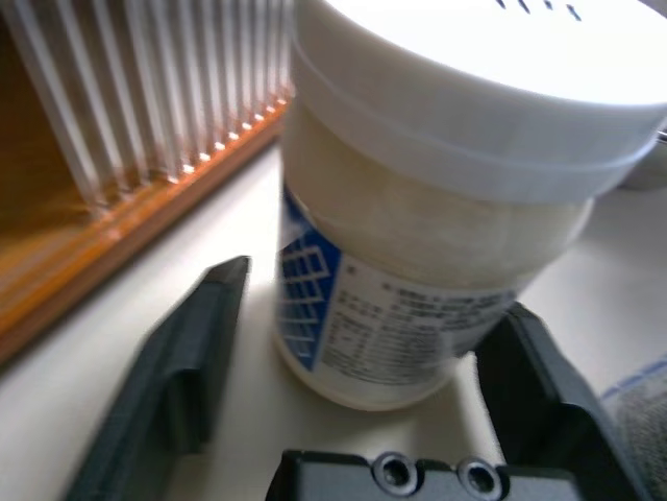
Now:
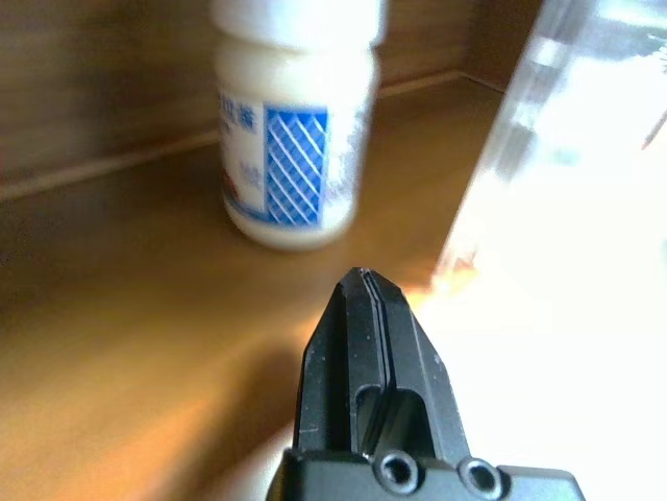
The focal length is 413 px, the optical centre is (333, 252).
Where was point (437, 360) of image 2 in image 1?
on the gripper
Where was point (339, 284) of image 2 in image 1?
on the gripper
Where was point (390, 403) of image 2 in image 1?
moved
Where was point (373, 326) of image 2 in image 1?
on the gripper
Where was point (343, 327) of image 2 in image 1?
on the gripper
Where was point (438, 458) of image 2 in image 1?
on the gripper
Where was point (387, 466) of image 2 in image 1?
on the gripper
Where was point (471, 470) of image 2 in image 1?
on the gripper
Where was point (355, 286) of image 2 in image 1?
on the gripper
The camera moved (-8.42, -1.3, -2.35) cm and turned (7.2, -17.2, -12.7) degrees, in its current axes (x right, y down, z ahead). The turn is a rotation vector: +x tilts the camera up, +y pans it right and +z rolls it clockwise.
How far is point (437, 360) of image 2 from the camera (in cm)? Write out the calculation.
Match in image 1: it moves with the camera, so can't triangulate
Depth ≈ 7.8 cm
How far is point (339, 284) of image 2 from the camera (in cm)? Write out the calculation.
Match in image 1: it moves with the camera, so can't triangulate
Depth ≈ 9.5 cm
